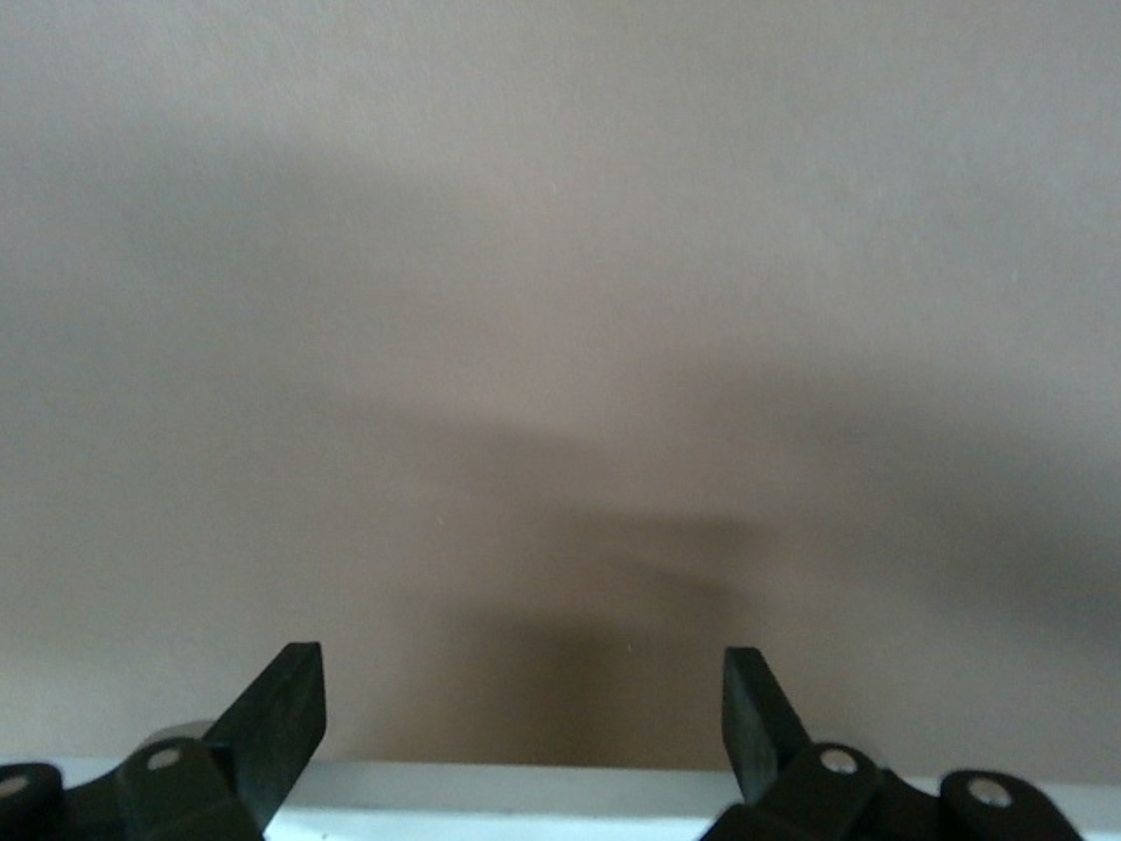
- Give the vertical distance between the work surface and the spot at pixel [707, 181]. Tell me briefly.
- Relative to the work surface, the height of the spot at pixel [707, 181] is 0 in.
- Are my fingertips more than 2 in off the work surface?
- Yep.
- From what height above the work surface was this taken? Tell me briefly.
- The lens's height over the work surface is 10 in.
